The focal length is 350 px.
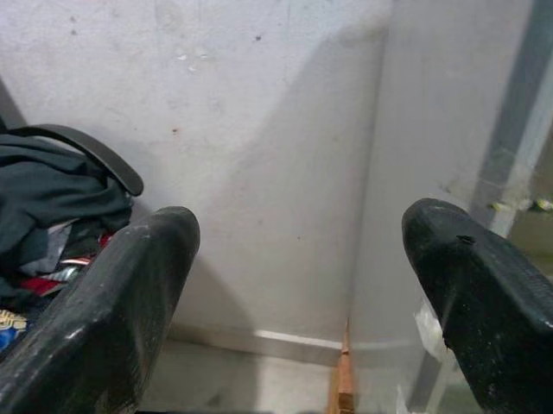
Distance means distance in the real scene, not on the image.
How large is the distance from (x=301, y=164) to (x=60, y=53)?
535 millimetres

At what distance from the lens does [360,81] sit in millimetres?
630

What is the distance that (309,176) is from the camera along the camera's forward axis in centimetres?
73.9

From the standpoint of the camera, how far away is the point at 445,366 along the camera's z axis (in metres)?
0.317

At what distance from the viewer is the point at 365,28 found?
23.23 inches

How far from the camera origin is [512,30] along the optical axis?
0.201 meters

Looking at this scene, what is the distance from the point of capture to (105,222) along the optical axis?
2.019ft

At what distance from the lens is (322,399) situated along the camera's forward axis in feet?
2.966

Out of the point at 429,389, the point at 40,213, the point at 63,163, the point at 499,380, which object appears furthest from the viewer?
the point at 63,163

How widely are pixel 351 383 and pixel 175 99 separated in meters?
0.698

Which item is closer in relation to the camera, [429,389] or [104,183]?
[429,389]

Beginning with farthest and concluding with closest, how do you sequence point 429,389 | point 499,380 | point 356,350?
point 356,350 → point 429,389 → point 499,380

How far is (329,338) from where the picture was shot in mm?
943

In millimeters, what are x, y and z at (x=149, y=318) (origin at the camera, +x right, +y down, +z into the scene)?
(-26, 23, 72)

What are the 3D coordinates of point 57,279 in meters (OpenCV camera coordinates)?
(-0.354, 0.118, 0.568)

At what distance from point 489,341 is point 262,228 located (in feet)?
2.501

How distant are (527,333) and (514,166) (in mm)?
200

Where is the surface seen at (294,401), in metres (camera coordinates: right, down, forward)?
(0.046, 0.503, 0.900)

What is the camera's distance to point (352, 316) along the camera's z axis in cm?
82.5

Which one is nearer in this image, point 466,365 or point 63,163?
point 466,365

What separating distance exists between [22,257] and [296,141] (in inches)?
19.93

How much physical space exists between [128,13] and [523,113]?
0.680 metres

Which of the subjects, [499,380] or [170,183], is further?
[170,183]
